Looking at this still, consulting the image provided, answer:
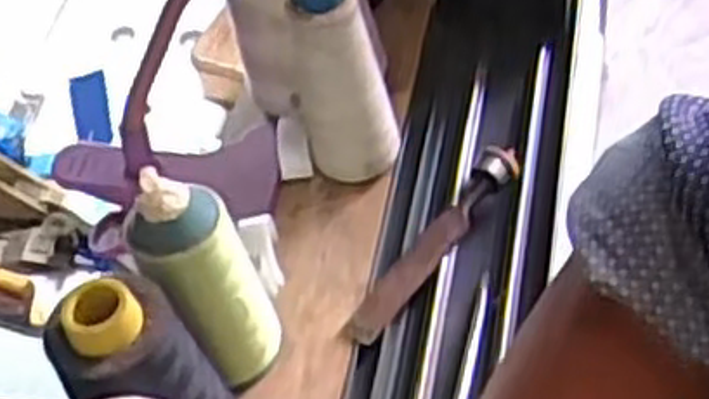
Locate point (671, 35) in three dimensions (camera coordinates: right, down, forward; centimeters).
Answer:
(55.6, -28.8, 202.5)

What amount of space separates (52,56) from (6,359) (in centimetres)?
34.2

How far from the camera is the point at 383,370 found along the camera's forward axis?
51.9 centimetres

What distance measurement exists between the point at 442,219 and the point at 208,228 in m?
0.140

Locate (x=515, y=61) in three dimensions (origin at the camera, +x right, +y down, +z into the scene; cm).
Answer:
(9.2, -7.9, 66.7)

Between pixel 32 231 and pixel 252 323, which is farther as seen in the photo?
pixel 32 231

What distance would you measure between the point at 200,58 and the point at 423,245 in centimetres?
48.4

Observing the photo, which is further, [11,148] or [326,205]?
[11,148]

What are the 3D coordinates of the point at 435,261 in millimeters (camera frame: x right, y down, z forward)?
(38, 29, 549)

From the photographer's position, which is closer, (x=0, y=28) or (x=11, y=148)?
(x=11, y=148)

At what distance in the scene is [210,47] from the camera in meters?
0.981

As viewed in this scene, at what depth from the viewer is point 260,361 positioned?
0.509m

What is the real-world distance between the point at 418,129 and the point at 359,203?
68mm

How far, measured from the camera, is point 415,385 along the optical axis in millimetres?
516

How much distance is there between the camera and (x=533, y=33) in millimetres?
658

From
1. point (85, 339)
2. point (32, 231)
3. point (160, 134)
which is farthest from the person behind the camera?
point (160, 134)

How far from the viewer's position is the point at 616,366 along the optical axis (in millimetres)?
357

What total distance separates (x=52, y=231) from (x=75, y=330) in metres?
0.496

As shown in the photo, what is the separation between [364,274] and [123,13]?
23.93 inches

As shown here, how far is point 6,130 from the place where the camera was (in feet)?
3.375

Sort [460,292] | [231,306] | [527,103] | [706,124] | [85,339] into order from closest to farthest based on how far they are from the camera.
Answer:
[706,124]
[85,339]
[231,306]
[460,292]
[527,103]

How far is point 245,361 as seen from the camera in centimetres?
50.5

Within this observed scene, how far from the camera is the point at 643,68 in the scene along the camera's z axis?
6.531 feet
